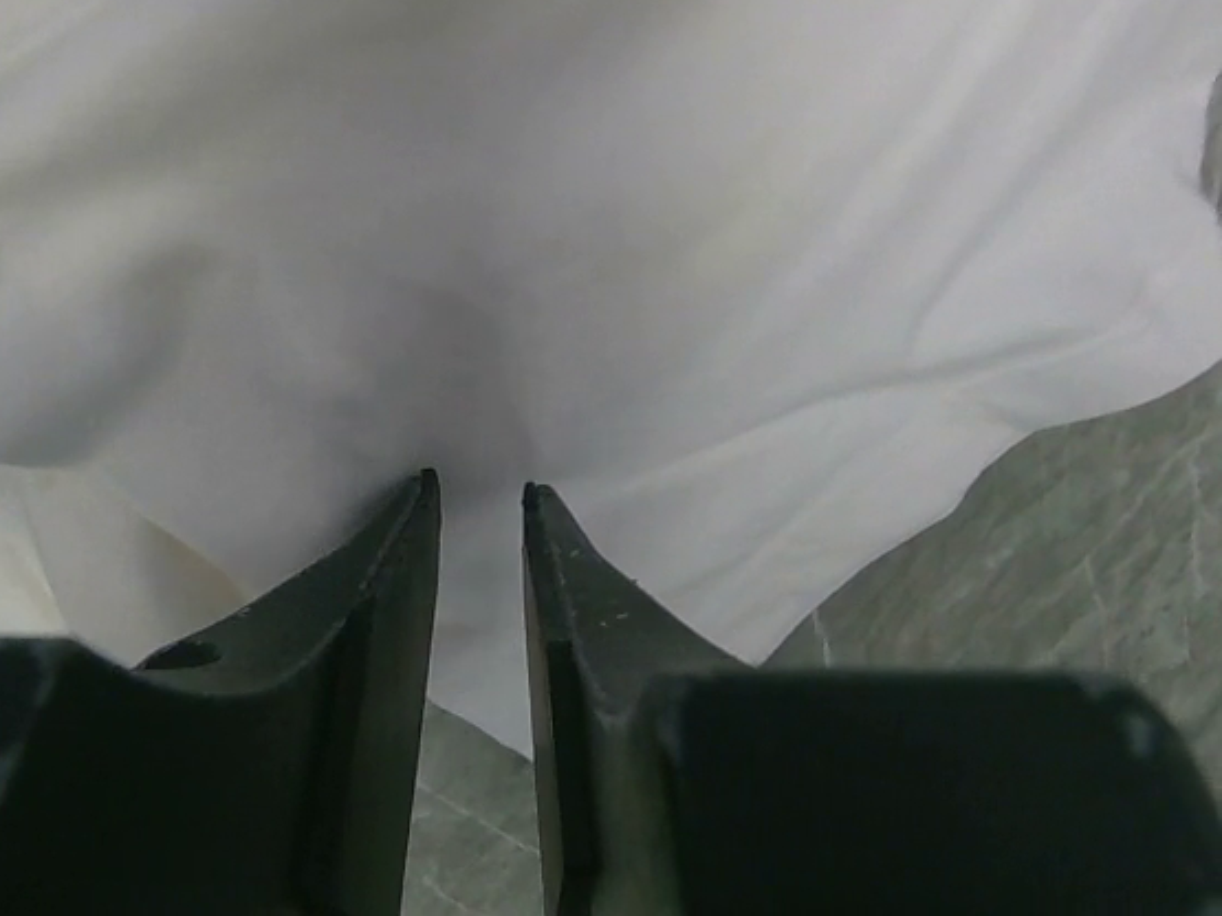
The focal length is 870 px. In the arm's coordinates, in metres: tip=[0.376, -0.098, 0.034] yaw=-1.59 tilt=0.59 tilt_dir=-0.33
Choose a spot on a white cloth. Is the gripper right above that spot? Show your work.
White cloth: pixel (716, 199)
Spot straight below the gripper: (470, 473)
Offset right in the image ≈ 0.042 m
Offset up in the image ≈ 0.050 m
Image right, in the arm's axes = (cos(yaw), sin(yaw)) = (cos(-1.59), sin(-1.59)) = (-0.019, -1.000)
Image up, in the arm's axes = (-sin(yaw), cos(yaw)) = (1.000, -0.019)
Move = offset right × image right + offset up × image up = 0.042 × (-0.019, -1.000) + 0.050 × (1.000, -0.019) = (0.049, -0.043) m
New position = tip + move = (0.376, -0.098) + (0.049, -0.043) = (0.425, -0.141) m
Distance to move = √(0.049² + (-0.043)²) = 0.065 m
Lined up (within 0.02 m)? 0.065 ≥ 0.02, so no
